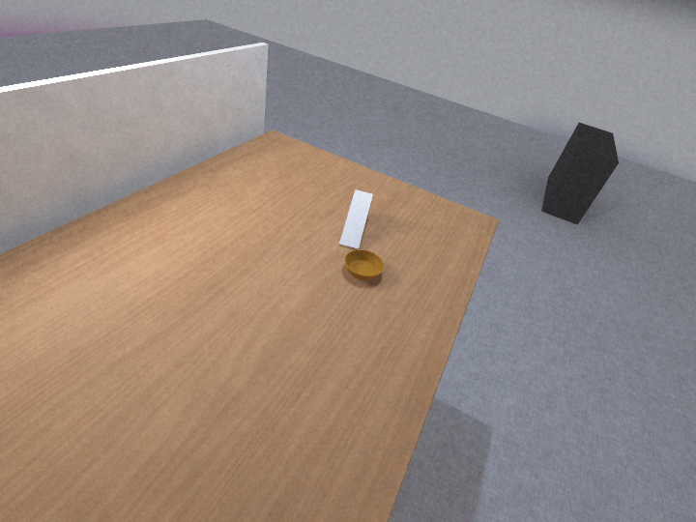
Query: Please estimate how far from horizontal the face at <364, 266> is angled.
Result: around 2 deg
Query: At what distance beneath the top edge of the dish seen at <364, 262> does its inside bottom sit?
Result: around 2.0 centimeters
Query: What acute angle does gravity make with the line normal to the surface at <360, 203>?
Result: around 27 deg
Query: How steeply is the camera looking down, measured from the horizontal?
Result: around 39 deg
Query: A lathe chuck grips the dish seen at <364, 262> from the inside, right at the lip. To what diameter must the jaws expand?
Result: around 8.1 centimeters
